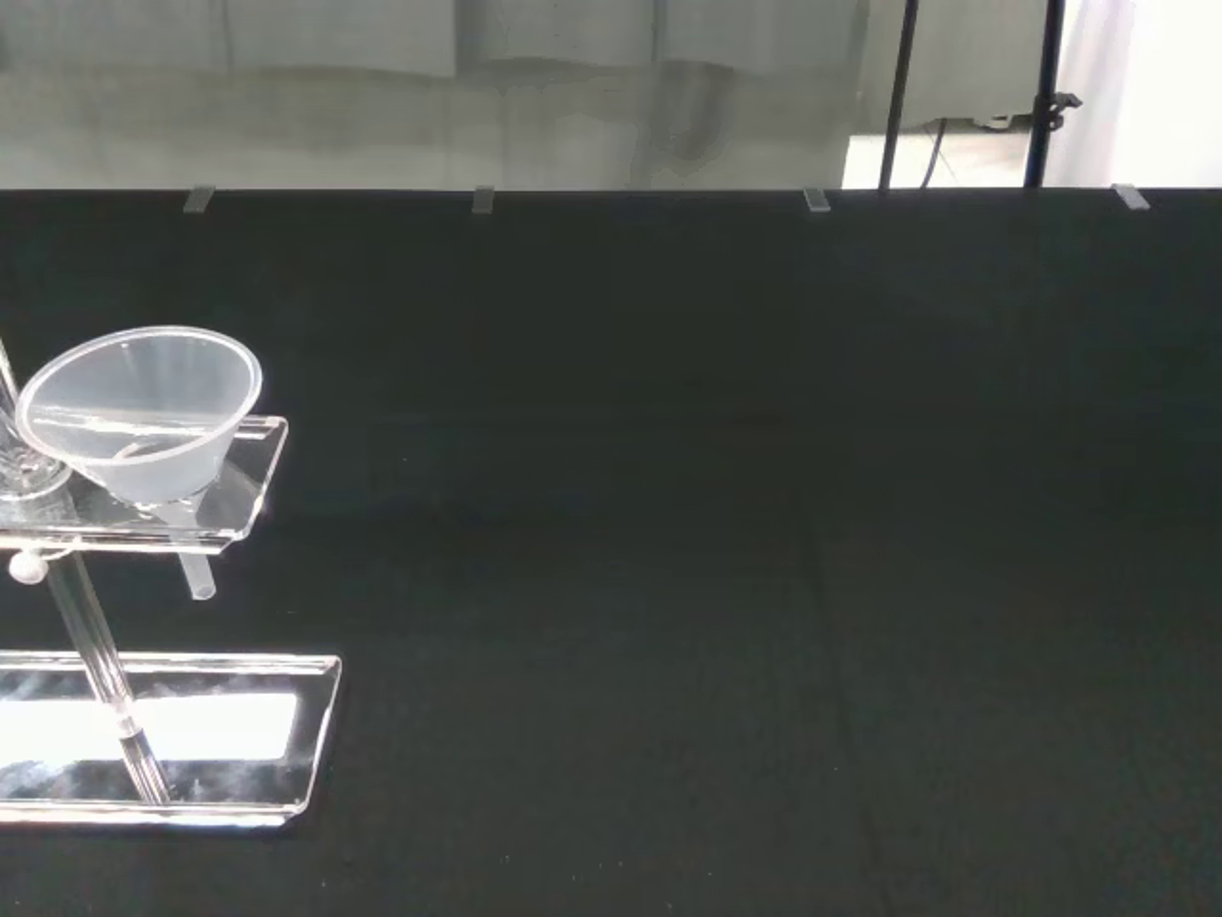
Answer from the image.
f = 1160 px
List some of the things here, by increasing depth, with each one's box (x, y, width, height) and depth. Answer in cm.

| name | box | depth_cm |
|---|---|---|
| clear plastic bowl | [15, 327, 247, 177] | 48.7 |
| clear acrylic stand | [0, 346, 342, 481] | 59.3 |

